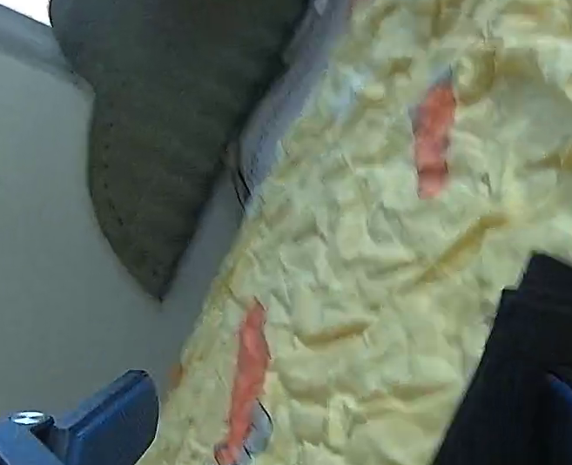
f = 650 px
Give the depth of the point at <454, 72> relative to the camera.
37.5 cm.
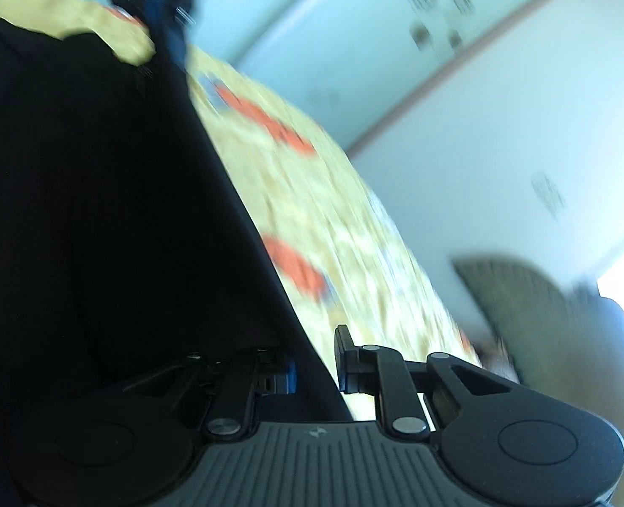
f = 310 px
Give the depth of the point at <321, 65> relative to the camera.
99.3 cm.
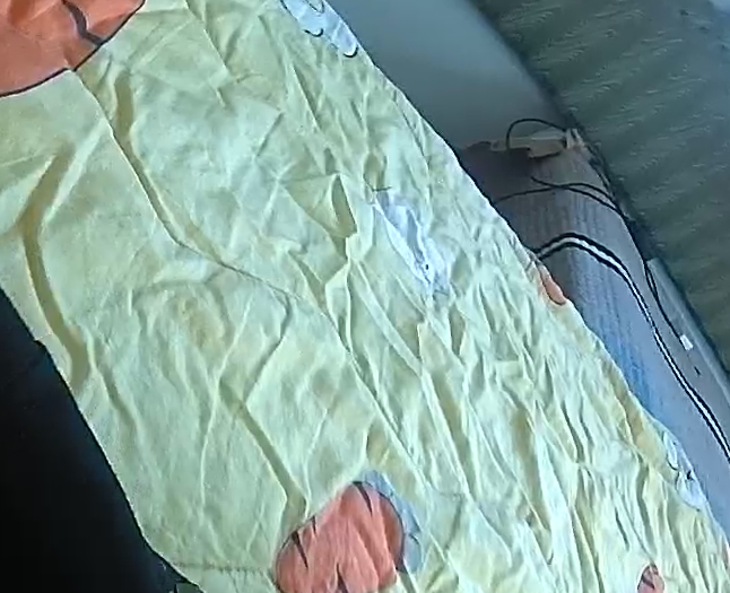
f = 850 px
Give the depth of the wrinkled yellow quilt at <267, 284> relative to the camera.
37.3 cm.
